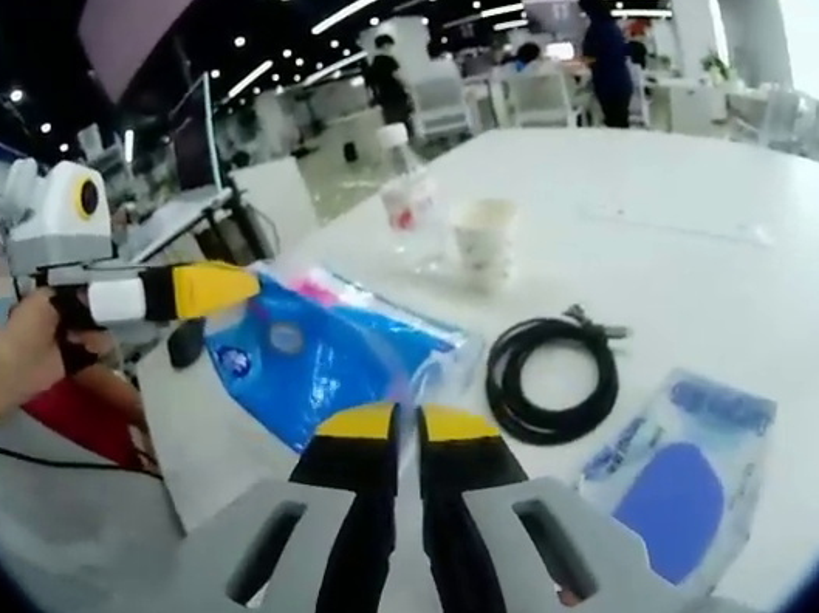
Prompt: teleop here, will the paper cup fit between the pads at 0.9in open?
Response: Nope.

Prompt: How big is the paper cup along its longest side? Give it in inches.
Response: About 3.7in.

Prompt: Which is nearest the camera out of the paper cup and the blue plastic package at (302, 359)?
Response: The blue plastic package, I think.

